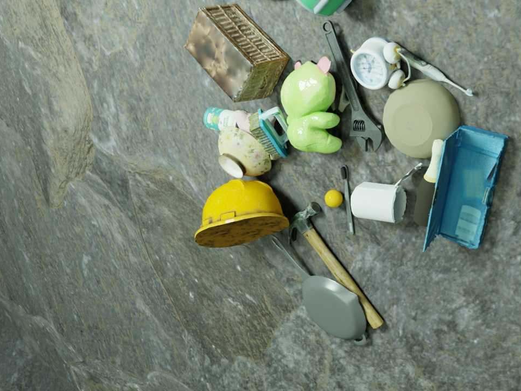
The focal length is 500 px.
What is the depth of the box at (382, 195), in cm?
101.2
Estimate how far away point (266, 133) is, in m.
1.08
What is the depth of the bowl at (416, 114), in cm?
93.8
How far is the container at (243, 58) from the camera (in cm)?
106.9
